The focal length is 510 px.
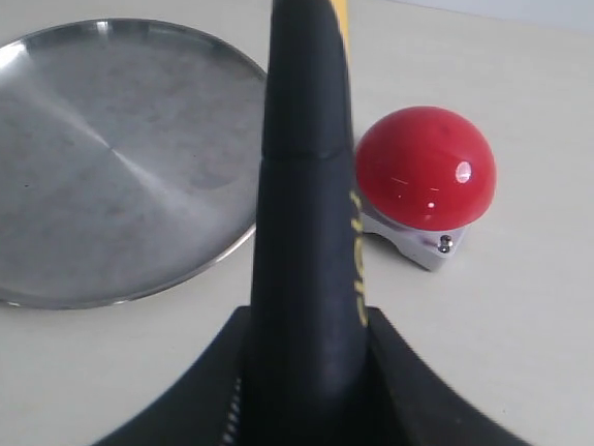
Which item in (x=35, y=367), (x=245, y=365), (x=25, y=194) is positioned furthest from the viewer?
(x=25, y=194)

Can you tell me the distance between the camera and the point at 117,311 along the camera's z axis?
0.323m

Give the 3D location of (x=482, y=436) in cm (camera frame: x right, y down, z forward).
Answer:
(2.5, 2.8, 6.9)

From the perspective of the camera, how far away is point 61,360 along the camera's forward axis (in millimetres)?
304

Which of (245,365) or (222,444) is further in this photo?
(245,365)

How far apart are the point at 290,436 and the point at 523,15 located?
532 millimetres

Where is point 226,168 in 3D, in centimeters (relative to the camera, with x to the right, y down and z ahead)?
(-5.3, -4.1, 38.2)

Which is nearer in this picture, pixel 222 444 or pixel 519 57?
pixel 222 444

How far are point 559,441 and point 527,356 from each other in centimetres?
4.9

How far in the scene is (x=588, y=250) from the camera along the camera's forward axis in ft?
1.215

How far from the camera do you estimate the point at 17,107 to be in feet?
1.308

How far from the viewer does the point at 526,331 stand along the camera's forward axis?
0.332 m

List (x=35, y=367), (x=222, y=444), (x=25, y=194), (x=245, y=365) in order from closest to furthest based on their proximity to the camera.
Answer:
(x=222, y=444)
(x=245, y=365)
(x=35, y=367)
(x=25, y=194)

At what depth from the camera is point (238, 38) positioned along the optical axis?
48.4 cm

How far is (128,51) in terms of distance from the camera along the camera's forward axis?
44.5cm

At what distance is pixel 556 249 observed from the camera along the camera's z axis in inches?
14.54

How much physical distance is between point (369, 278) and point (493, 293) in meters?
0.084

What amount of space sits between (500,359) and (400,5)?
376mm

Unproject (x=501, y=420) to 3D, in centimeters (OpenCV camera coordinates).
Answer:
(11.8, 11.4, 30.0)

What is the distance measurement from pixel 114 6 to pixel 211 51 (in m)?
0.126

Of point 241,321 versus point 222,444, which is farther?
point 241,321

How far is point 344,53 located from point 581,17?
0.489m

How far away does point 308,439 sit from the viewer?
0.081 meters
